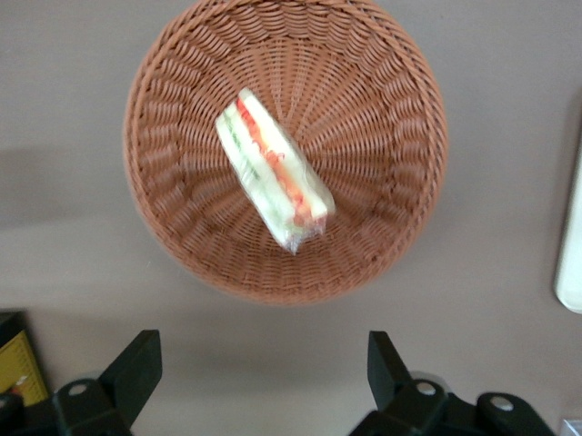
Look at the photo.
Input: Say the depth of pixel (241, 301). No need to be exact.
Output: 43 cm
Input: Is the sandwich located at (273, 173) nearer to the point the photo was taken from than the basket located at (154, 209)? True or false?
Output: true
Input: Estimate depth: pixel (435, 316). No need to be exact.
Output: 43 cm
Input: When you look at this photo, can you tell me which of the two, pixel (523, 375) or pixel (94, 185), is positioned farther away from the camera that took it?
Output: pixel (523, 375)
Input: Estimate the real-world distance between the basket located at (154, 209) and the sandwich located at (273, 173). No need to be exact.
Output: 14 cm
